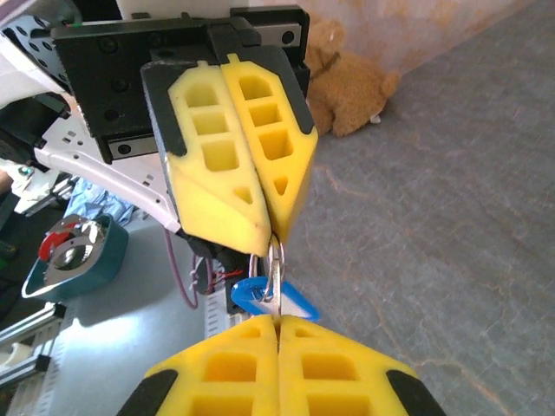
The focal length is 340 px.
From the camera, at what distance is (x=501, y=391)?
1.025 ft

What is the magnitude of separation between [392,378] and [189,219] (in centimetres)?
7.6

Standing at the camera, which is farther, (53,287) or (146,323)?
(53,287)

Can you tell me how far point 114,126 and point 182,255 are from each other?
0.545 m

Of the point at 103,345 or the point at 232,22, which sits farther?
the point at 103,345

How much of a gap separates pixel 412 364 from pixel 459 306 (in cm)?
8.2

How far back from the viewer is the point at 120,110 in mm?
140

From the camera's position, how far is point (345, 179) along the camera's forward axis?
56.7cm

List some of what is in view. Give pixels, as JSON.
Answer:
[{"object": "key", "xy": [277, 298]}, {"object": "blue keyring", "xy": [251, 296]}]

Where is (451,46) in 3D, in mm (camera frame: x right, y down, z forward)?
(327, -305, 644)

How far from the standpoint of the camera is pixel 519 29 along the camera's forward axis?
57.4 centimetres

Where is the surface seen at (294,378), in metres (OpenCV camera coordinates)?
(0.002, 0.032, 0.062)

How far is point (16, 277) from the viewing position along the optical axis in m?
2.275

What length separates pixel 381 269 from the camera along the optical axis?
0.442 m

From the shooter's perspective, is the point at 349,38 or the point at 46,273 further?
the point at 46,273

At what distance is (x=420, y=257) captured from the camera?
0.425 meters

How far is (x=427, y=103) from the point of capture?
577mm

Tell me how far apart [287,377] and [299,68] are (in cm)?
14.2
